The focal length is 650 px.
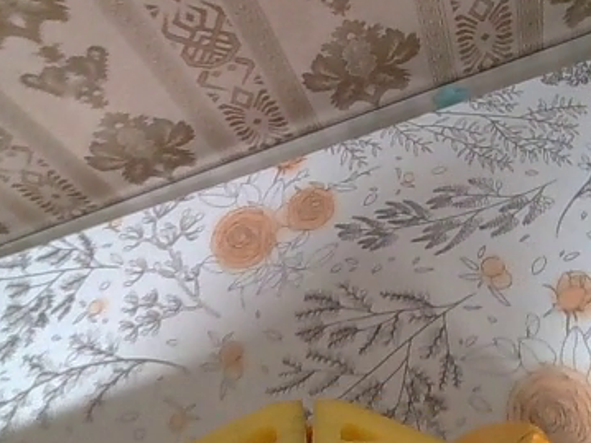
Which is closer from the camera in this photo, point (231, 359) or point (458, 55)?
point (231, 359)

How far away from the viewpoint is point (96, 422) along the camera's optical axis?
0.346 meters

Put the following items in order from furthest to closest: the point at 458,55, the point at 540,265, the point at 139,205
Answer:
the point at 139,205 → the point at 458,55 → the point at 540,265

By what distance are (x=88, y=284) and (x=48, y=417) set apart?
77 millimetres

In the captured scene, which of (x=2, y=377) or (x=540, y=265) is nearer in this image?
(x=540, y=265)

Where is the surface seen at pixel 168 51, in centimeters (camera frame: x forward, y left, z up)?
(32.7, 6.5, 8.7)

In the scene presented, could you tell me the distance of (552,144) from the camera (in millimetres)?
330

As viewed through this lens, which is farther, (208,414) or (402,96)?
(402,96)

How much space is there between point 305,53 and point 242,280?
12.8cm

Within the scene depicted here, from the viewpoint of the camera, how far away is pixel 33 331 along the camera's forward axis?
385mm

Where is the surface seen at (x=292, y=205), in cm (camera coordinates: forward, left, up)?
(36.5, 0.2, 1.0)

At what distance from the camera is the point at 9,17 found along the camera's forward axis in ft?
0.959

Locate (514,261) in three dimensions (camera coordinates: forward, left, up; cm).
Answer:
(31.1, -10.6, -1.9)

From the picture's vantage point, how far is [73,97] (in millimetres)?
343

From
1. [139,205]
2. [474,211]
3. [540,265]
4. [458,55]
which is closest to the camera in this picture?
[540,265]

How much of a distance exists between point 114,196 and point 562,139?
0.906ft

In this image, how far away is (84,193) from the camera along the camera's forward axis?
418 mm

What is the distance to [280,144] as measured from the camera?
396 millimetres

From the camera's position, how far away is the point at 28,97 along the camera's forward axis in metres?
0.337

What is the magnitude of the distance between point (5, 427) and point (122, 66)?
21.0 centimetres

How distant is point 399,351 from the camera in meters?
0.311

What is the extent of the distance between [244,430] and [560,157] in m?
0.287

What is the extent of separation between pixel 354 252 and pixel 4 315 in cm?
22.1
